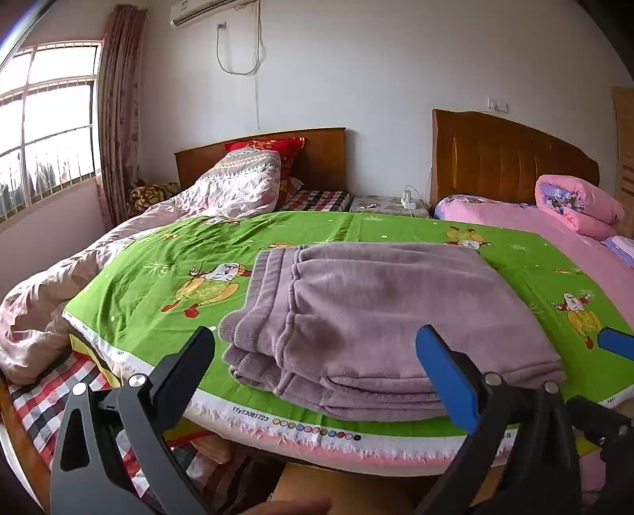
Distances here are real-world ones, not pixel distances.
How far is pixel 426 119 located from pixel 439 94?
0.230 metres

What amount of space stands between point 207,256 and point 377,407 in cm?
40.2

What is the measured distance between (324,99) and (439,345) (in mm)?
1781

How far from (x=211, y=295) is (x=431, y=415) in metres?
0.315

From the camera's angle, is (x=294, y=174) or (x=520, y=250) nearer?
(x=520, y=250)

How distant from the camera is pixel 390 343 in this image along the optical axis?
0.182 m

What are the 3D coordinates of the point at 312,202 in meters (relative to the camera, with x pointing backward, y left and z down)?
(-1.470, 0.021, -0.360)

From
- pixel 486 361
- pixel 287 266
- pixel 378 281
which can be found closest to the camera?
pixel 486 361

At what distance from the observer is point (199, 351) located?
0.093 meters

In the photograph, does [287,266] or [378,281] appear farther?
[287,266]

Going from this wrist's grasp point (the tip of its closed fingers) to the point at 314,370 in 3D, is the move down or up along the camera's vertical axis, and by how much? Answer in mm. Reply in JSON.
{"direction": "down", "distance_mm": 40}

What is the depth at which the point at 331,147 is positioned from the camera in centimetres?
156.6

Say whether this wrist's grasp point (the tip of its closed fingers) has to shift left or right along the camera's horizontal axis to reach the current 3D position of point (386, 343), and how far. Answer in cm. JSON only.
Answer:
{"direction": "right", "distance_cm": 5.6}

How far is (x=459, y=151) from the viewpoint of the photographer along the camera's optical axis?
1269 mm

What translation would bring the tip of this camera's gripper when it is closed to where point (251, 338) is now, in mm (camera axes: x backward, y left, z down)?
(-45, 49, 24)

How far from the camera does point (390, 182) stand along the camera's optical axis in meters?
1.625

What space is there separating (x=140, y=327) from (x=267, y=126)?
5.697ft

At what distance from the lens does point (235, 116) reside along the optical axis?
5.272ft

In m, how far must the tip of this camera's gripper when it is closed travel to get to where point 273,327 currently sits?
0.070

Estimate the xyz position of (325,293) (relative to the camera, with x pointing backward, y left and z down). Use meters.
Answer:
(-0.232, -0.009, 0.030)

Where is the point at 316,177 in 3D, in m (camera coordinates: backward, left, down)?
(-1.687, -0.003, -0.601)

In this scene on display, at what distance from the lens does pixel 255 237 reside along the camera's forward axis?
52.4 centimetres

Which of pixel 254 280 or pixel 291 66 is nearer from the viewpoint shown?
pixel 254 280

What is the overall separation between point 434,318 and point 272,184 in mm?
1215

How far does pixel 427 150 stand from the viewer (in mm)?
1452

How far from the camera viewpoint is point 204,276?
38.0 centimetres

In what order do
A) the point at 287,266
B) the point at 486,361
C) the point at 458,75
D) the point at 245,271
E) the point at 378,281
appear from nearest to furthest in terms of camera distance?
1. the point at 486,361
2. the point at 378,281
3. the point at 287,266
4. the point at 245,271
5. the point at 458,75
